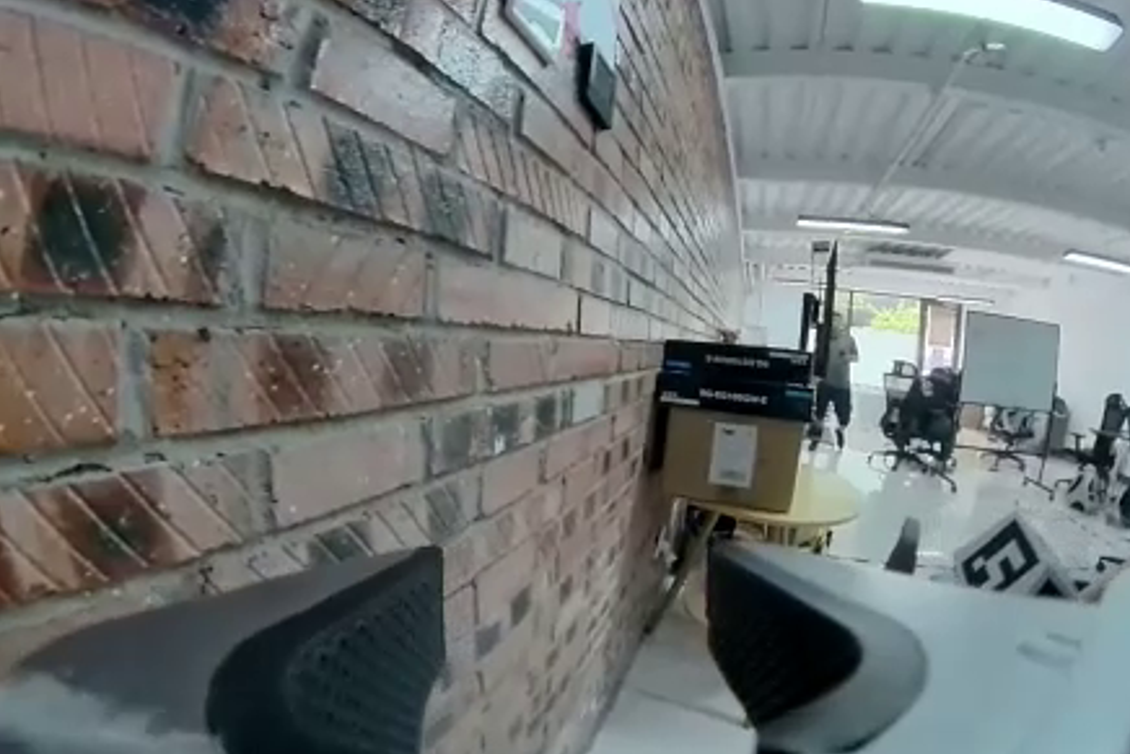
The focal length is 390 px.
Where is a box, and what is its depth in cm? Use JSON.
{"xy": [724, 457], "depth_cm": 86.9}
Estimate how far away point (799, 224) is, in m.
3.492
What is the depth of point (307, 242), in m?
0.180
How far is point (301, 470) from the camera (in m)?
0.188
